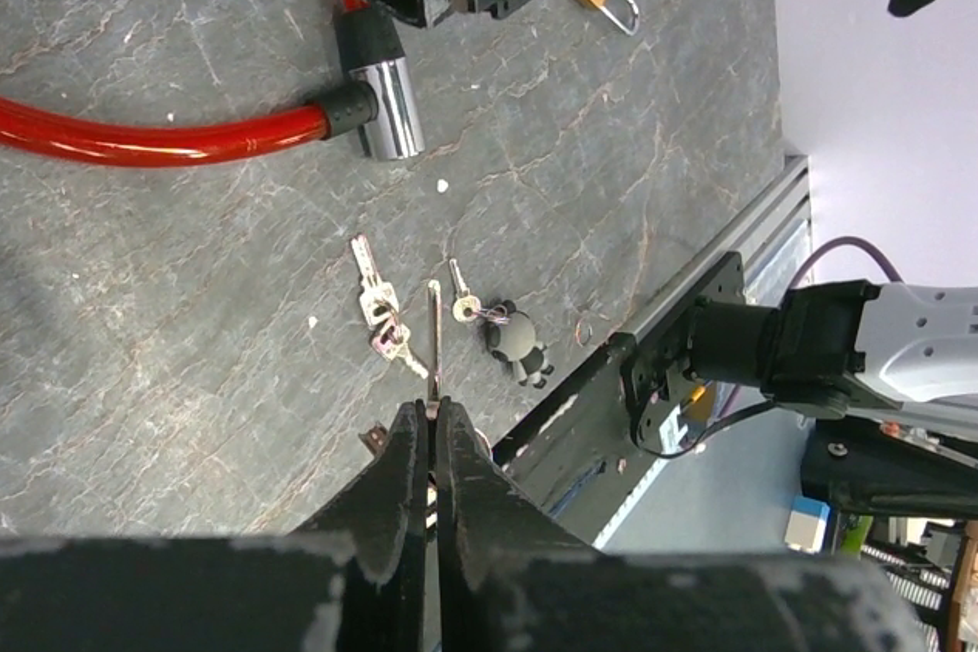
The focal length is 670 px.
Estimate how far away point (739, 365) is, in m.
0.490
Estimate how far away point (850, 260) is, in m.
0.729
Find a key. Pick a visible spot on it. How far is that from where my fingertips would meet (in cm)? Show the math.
Where the fingertips would meet: at (434, 414), depth ≈ 14.9 cm
Key: at (380, 305), depth ≈ 30.6 cm
Forward = object depth - fingertip depth = 30.6 - 14.9 = 15.7 cm
Right of the fingertips ≈ -2.7 cm
Down from the fingertips ≈ -3.1 cm
Distance = √(forward² + right² + down²) = √(15.7² + (-2.7)² + (-3.1)²) = 16.2 cm
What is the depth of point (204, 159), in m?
0.232
